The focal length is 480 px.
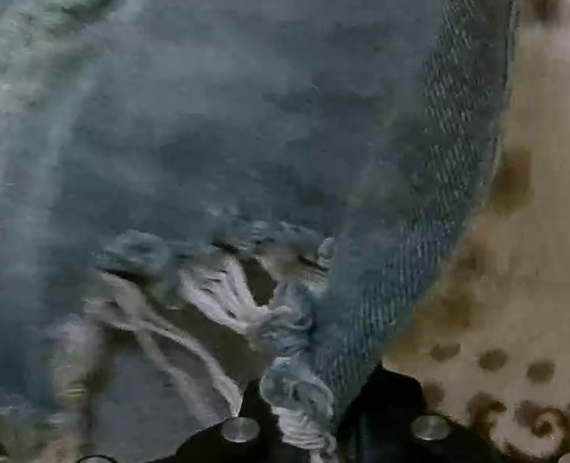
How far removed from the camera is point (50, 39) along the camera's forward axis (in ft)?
0.574

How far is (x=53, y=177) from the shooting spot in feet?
0.540

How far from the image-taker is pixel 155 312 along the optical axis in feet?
0.516

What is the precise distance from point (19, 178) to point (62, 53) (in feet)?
0.177

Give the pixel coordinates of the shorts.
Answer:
[301,383]

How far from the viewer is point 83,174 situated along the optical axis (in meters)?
0.164

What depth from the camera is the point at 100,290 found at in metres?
0.158

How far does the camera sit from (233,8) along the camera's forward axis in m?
0.163

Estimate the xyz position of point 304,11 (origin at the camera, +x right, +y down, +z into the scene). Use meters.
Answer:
(0.006, -0.078, 0.158)

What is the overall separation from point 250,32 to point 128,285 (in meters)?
0.099

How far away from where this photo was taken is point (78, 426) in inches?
5.91

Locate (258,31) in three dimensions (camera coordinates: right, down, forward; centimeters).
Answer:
(-1.0, -7.2, 16.3)

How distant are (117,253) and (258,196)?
53mm

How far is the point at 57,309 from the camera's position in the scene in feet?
0.519

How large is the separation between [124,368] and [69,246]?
4.7cm
